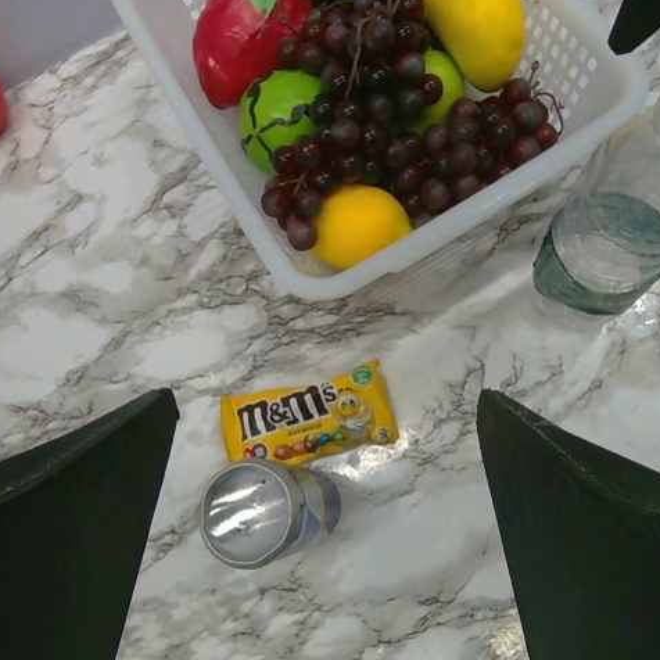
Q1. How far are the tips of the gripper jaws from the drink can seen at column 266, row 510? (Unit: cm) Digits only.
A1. 13.0

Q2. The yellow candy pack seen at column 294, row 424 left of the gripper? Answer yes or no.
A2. yes

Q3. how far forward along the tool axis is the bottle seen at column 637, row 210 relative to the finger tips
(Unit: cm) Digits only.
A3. 11.3

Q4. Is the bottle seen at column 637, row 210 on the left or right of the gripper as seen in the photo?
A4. right

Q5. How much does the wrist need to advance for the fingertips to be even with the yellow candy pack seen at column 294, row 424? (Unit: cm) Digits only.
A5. 11.9

